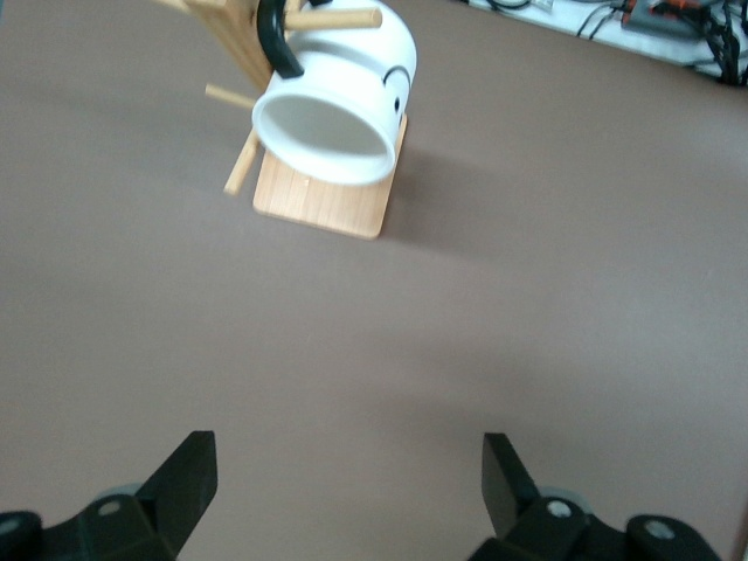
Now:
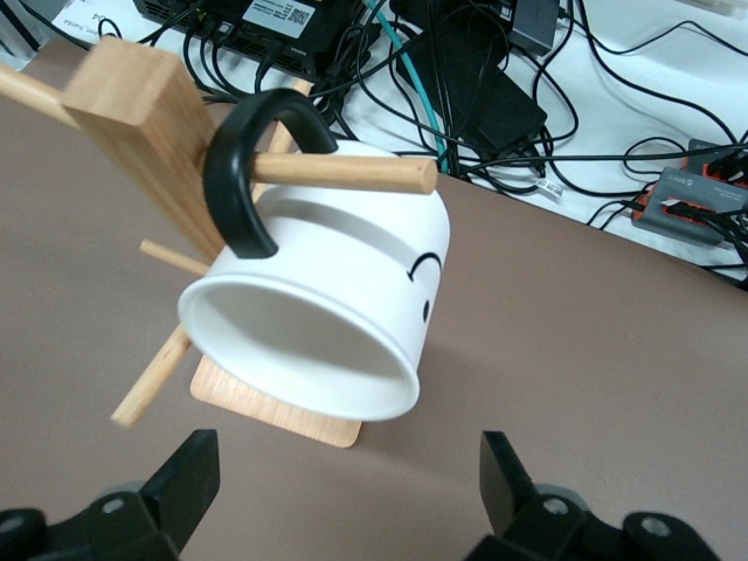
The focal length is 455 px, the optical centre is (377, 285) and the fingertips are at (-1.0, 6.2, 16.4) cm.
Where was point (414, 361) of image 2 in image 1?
[393, 138]
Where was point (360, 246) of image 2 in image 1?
[352, 65]
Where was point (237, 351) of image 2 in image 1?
[288, 146]
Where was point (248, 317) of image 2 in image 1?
[292, 121]
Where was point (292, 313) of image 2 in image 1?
[318, 114]
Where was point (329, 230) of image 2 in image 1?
[332, 57]
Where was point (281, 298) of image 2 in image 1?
[311, 107]
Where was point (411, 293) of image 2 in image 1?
[387, 93]
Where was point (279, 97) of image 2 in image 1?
out of view
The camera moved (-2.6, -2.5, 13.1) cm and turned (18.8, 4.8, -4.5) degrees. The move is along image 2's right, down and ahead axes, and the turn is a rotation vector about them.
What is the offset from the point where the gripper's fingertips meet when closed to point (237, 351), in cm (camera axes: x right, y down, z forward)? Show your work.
Same point in image 1: (288, 146)
Lens distortion: small
With the camera's turn undone = (288, 146) rotated by (-18.8, -4.8, 4.5) degrees = (258, 290)
Parallax in y = 290 - 351 = -61 px
Pixels from centre = 290 - 285 = 5 px
Depth = (focal length × move down - pixels from centre × move ahead) / parallax = (455 × (-2.5) - 5 × 13.1) / (-61) = (-1137.5 - 65.5) / (-61) = -1203 / (-61) = 19.7 cm
Right of the camera = (x - centre x) × depth / focal length = (237 - 377) × 19.7 / 455 = -6.1 cm
Down from the camera = (y - centre y) × depth / focal length = (351 - 285) × 19.7 / 455 = 2.9 cm
Offset = (right, down, depth) - fingertips = (-6.1, 2.9, 19.7) - (-1.0, 6.2, 16.4) = (-5.1, -3.3, 3.3) cm
Would closing now pinch that exact spot? no
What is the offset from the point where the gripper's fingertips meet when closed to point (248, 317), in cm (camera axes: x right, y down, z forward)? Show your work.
Same point in image 1: (292, 121)
Lens distortion: small
With the camera's turn undone = (292, 121) rotated by (-18.8, -4.8, 4.5) degrees = (265, 268)
Parallax in y = 268 - 317 = -49 px
Pixels from centre = 268 - 285 = -17 px
Depth = (focal length × move down - pixels from centre × move ahead) / parallax = (455 × (-2.5) - (-17) × 13.1) / (-49) = (-1137.5 - (-222.7)) / (-49) = -914.8 / (-49) = 18.7 cm
Right of the camera = (x - centre x) × depth / focal length = (248 - 377) × 18.7 / 455 = -5.3 cm
Down from the camera = (y - centre y) × depth / focal length = (317 - 285) × 18.7 / 455 = 1.3 cm
Offset = (right, down, depth) - fingertips = (-5.3, 1.3, 18.7) - (-1.0, 6.2, 16.4) = (-4.3, -4.9, 2.3) cm
Would closing now pinch that exact spot? no
